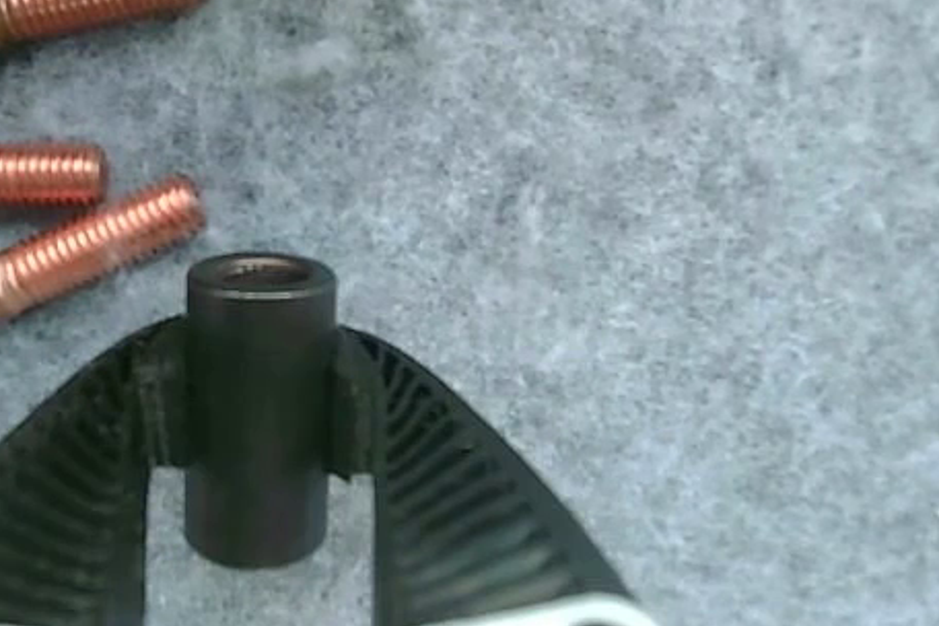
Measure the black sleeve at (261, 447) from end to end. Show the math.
True span ≈ 3.9 cm
Edge pixels: (261, 252), (261, 567)
Apparent span = 567 - 252 = 315 px
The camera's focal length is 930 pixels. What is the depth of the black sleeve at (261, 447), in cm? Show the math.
Depth = focal length × true span / apparent span = 930 × 3.9 / 315 = 11.5 cm
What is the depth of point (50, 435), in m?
0.100
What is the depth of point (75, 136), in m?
0.139
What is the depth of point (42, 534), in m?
0.088
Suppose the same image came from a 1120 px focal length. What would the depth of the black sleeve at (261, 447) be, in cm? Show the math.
Depth = focal length × true span / apparent span = 1120 × 3.9 / 315 = 13.9 cm
